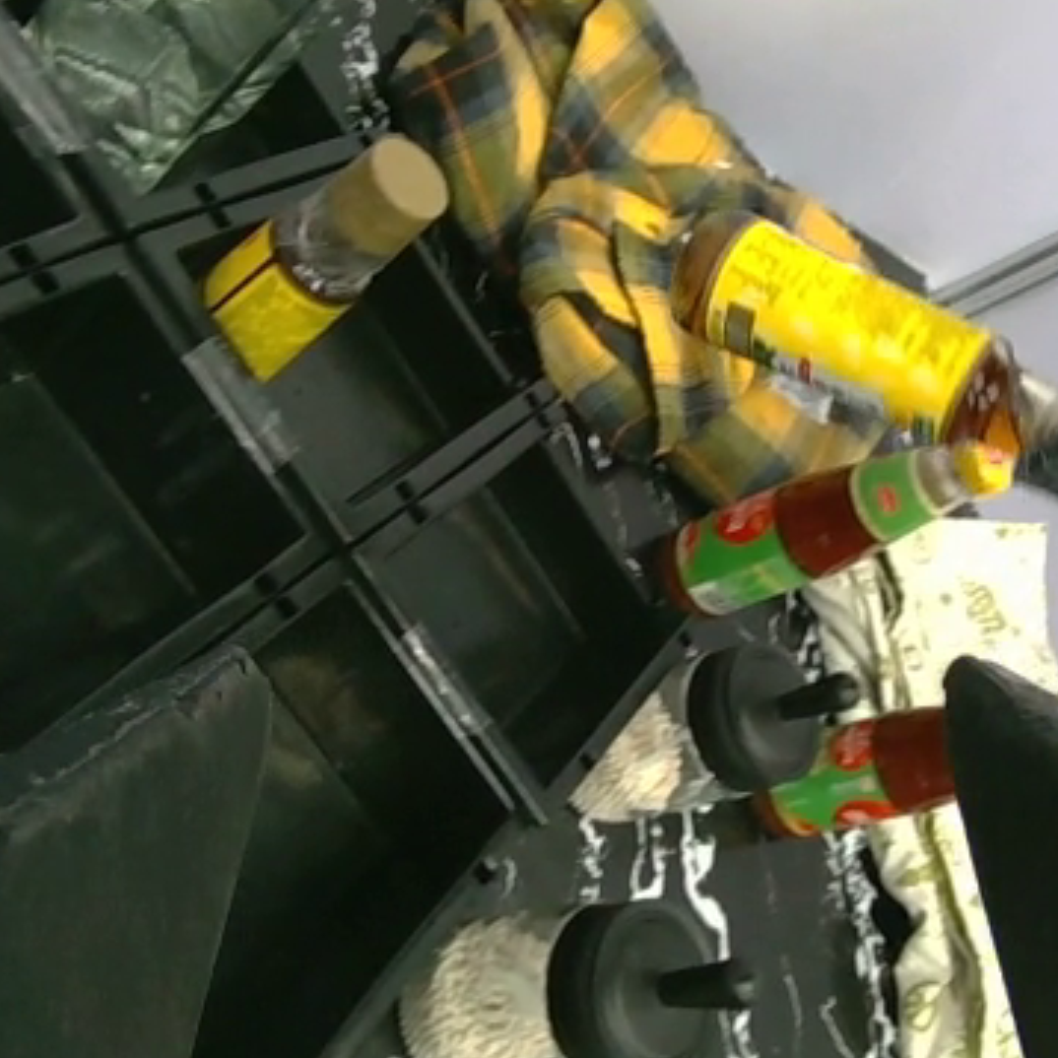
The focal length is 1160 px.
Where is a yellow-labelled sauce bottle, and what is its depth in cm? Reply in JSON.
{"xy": [285, 285], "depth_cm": 37.2}
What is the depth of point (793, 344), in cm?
35.2
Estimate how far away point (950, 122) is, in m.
0.840
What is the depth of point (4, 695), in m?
0.369
